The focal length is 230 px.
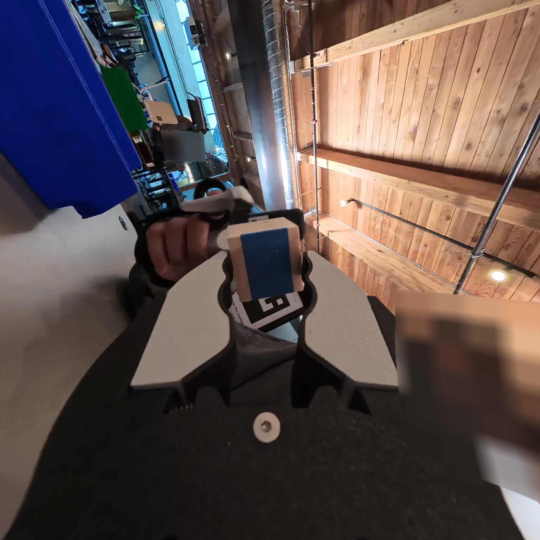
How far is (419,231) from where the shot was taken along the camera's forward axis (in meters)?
2.988

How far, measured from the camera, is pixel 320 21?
3080 millimetres

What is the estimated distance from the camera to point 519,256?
83.40 inches

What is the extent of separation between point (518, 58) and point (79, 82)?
284.6 centimetres

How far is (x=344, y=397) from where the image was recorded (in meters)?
0.064

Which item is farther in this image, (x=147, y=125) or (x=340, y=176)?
(x=340, y=176)

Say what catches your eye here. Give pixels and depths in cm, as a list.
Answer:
- wooden cube (266, 259): 12.4 cm

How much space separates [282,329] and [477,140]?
8.122ft

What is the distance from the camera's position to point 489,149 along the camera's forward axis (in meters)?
2.017

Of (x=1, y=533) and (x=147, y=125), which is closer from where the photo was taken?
(x=1, y=533)

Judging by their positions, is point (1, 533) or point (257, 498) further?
point (1, 533)

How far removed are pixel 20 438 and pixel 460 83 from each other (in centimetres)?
318.5

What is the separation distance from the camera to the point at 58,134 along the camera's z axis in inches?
9.15

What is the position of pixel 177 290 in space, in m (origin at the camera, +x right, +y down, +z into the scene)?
(-0.039, 0.008, 0.095)

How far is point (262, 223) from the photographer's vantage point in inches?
5.29

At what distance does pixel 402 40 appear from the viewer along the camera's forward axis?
79.14 inches

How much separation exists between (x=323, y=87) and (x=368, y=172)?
1760 millimetres

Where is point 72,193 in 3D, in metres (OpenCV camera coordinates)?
(-0.230, -0.089, 0.264)
